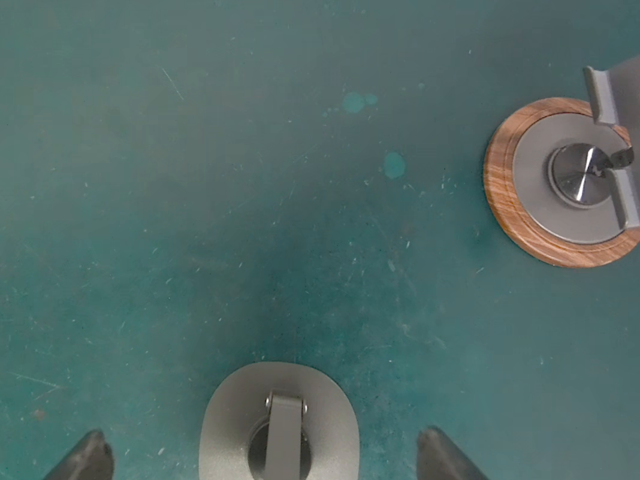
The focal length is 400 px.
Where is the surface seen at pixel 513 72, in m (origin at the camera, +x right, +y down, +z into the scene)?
(0.116, -0.097, 0.266)

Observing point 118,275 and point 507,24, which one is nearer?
point 118,275

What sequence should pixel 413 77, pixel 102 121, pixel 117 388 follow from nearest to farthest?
pixel 117 388 < pixel 102 121 < pixel 413 77

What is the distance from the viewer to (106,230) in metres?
0.220

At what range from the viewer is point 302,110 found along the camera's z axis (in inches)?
9.65

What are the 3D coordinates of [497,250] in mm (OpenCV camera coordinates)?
(98, 5, 248)

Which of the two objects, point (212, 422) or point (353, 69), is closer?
point (212, 422)

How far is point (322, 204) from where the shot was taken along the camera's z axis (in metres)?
0.238

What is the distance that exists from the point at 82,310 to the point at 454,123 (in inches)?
9.46

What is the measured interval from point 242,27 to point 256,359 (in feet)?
0.624

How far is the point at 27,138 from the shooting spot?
22.1 centimetres

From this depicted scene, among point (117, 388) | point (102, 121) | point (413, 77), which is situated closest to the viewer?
point (117, 388)

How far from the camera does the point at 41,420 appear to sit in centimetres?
20.1

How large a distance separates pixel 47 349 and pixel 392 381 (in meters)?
0.190

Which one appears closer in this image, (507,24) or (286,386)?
(286,386)

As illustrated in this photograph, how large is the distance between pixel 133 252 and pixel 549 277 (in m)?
0.235

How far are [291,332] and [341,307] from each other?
3.1 cm

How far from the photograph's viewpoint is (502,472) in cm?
22.9

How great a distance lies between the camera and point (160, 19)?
24.2 centimetres

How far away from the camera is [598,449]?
23.8 cm

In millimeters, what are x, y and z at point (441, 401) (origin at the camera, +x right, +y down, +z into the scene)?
(62, 80, 231)

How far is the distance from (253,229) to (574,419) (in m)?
0.194

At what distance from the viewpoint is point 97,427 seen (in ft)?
0.671
